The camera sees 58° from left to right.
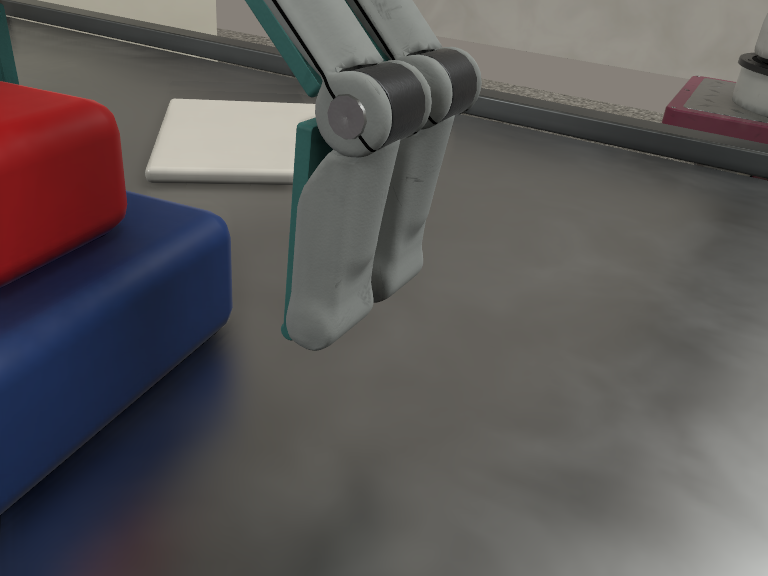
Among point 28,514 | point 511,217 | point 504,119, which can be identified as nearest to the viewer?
point 28,514

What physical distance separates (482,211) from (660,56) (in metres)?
5.840

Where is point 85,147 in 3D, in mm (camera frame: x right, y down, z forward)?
(-69, -33, 159)

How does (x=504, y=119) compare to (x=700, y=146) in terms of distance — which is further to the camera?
(x=504, y=119)

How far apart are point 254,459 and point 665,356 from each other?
138mm

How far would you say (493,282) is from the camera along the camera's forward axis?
0.262 meters

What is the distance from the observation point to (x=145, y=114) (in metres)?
0.417

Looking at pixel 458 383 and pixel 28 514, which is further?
pixel 458 383

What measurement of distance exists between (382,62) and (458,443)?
9.9 centimetres

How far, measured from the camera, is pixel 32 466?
0.147m

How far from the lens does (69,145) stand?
0.155m

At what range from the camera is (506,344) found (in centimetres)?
22.4

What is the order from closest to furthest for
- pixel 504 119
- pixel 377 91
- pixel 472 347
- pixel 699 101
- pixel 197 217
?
pixel 377 91, pixel 197 217, pixel 472 347, pixel 504 119, pixel 699 101

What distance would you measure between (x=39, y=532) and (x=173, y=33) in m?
0.519

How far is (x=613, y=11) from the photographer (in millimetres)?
5485

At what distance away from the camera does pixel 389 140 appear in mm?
123

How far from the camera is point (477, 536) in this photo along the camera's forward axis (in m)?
0.154

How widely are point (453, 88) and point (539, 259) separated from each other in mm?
155

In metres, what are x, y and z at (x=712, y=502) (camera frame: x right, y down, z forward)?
(0.081, 0.053, 0.169)

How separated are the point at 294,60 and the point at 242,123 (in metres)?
0.280

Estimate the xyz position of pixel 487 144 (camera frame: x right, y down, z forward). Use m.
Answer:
(0.063, -0.088, 0.421)

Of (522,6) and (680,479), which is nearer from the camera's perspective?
(680,479)

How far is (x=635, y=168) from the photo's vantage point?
1.324ft
